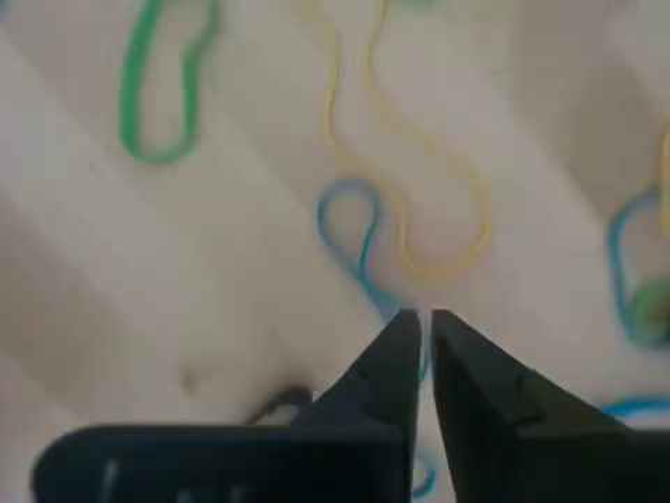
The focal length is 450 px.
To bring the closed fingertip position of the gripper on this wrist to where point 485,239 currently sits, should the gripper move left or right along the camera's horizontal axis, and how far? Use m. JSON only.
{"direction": "right", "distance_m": 0.043}

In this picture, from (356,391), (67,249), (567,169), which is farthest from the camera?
(67,249)

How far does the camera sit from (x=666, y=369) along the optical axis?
19.0cm

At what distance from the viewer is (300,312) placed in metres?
0.199

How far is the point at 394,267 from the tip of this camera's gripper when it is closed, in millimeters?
87

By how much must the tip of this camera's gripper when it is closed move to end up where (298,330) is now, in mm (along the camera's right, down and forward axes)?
(-36, 15, 93)

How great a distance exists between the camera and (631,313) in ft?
0.618

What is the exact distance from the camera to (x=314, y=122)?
0.615 ft

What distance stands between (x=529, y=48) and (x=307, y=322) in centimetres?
14.6

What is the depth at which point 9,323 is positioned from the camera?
20.9 centimetres

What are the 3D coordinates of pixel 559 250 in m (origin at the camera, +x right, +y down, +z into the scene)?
(0.096, 0.000, 0.187)

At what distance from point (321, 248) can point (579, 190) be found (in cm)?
11.2

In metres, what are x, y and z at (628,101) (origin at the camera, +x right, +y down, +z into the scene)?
(0.121, -0.062, 0.176)

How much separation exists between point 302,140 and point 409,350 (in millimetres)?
128

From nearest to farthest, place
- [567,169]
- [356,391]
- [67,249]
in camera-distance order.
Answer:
1. [356,391]
2. [567,169]
3. [67,249]

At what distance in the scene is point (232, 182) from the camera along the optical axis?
0.634 ft

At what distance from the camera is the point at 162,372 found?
0.207 meters

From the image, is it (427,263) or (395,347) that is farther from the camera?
(427,263)

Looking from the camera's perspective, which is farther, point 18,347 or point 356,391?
point 18,347

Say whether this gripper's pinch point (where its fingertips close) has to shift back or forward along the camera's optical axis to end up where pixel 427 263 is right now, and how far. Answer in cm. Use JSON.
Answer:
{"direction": "forward", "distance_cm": 8.5}

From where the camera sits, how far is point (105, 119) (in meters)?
0.193

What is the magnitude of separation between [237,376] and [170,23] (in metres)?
0.148

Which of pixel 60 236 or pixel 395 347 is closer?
pixel 395 347

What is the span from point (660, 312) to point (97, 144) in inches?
9.85

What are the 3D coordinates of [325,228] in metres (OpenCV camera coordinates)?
(-0.003, -0.010, 0.193)

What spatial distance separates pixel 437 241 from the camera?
19.0cm

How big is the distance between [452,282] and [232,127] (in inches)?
4.41
